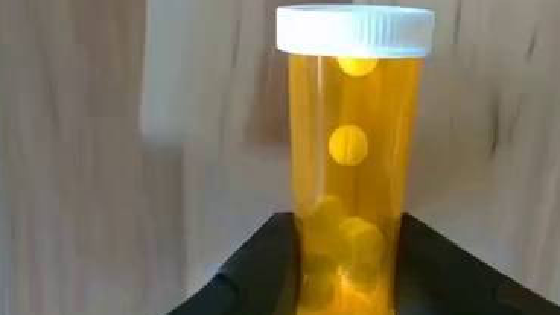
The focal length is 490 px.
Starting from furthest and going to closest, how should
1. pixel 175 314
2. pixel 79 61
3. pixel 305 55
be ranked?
pixel 79 61
pixel 305 55
pixel 175 314

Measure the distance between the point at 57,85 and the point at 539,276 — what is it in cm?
12.8

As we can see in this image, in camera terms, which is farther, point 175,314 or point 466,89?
point 466,89

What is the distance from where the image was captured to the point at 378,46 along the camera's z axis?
8.1 centimetres

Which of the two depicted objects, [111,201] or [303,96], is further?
[111,201]

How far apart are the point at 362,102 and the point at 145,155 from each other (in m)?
0.057

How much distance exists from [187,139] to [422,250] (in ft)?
0.196

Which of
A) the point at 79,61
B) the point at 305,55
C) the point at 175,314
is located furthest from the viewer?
the point at 79,61

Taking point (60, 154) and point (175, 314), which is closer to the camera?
point (175, 314)

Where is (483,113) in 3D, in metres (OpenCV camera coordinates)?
(0.050, -0.011, 0.117)

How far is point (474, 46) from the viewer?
0.114 meters

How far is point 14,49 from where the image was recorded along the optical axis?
0.367ft

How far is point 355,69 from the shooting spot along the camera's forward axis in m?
0.083

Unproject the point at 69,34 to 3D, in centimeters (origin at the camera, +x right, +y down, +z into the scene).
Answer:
(-4.7, -2.8, 11.2)

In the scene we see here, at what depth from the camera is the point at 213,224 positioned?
0.121 metres

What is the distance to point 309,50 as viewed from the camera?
0.276 feet

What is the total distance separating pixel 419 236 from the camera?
0.297ft

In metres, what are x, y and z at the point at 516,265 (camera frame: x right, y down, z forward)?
(0.062, 0.028, 0.125)

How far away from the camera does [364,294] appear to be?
0.093m

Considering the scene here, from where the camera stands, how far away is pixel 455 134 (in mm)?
118

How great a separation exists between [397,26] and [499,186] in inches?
2.39

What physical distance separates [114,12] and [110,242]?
2.12 inches
